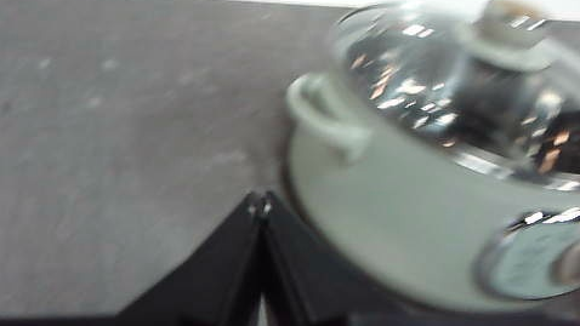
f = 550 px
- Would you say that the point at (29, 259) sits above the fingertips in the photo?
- no
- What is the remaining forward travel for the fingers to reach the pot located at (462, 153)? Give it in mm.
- 178 millimetres
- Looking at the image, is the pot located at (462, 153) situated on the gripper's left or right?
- right
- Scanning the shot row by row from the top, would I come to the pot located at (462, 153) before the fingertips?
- yes
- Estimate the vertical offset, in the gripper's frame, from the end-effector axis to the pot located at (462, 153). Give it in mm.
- 72 millimetres down
